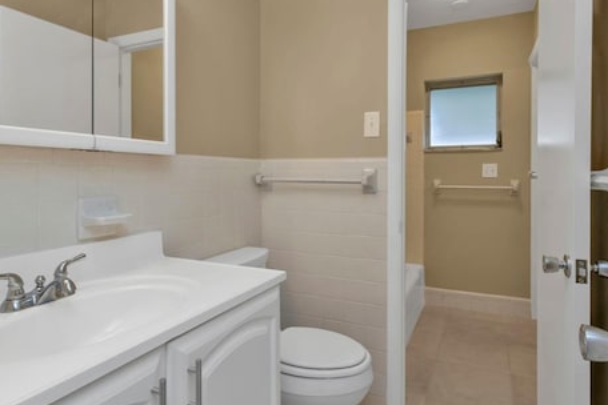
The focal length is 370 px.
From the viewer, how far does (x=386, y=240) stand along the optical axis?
5.97 feet

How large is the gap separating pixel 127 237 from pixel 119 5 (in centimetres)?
80

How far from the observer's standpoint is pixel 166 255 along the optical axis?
1532mm

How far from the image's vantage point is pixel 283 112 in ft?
6.74

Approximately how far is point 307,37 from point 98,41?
1.07 meters

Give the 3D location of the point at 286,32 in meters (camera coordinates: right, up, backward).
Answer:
(-0.09, 0.93, -2.03)

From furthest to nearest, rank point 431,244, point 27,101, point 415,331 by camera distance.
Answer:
point 431,244
point 415,331
point 27,101

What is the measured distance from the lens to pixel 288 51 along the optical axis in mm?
2024

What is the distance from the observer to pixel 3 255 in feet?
3.31

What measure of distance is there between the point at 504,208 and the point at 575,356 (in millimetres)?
2275

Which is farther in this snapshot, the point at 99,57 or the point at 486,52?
the point at 486,52

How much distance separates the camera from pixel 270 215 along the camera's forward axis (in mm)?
2107

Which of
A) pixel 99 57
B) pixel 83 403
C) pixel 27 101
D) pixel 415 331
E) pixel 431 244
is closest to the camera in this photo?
pixel 83 403

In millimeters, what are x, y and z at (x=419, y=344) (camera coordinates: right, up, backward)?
(804, -978, -2591)

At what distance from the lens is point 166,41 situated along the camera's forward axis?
1453 millimetres

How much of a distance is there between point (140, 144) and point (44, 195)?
0.35 m

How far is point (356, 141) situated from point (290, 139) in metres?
0.38

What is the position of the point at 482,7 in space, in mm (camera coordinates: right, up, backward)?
(1370, 1499, -2768)

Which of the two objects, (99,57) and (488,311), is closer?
(99,57)

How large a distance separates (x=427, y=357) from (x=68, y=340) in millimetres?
2088

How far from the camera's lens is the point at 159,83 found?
145cm

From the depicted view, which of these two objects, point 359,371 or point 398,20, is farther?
point 398,20

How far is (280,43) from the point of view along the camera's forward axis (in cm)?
204
